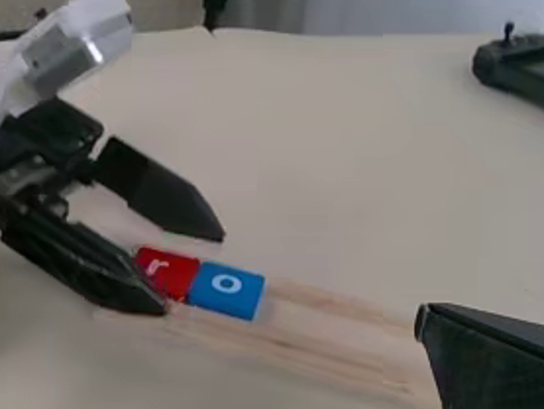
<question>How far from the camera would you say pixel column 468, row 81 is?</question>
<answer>Pixel column 468, row 81 sits about 80.2 cm away.</answer>
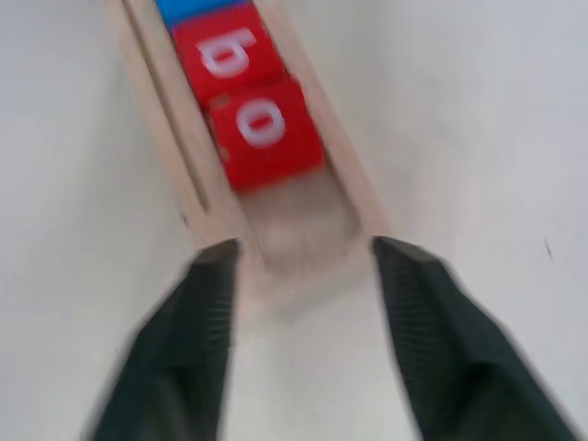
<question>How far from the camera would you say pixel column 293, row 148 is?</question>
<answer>Pixel column 293, row 148 sits about 11.7 cm away.</answer>
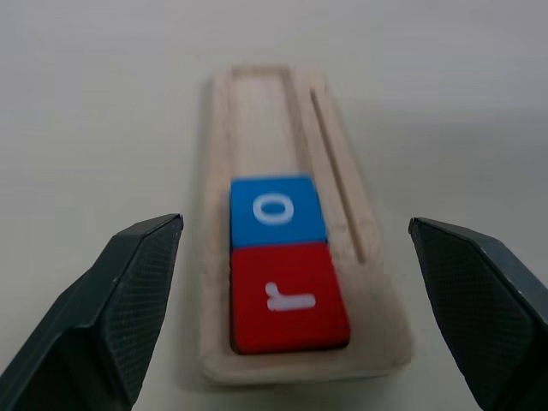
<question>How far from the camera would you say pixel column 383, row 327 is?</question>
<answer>Pixel column 383, row 327 sits about 10.7 cm away.</answer>
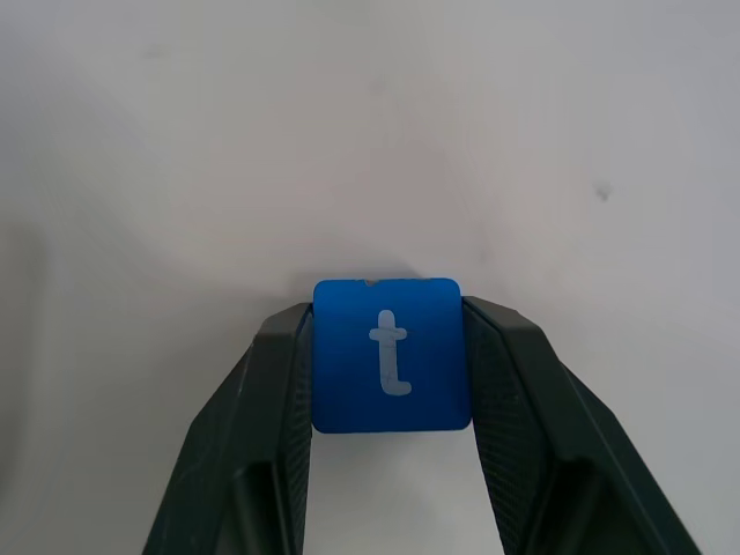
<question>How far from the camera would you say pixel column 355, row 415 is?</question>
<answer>Pixel column 355, row 415 sits about 9.0 cm away.</answer>
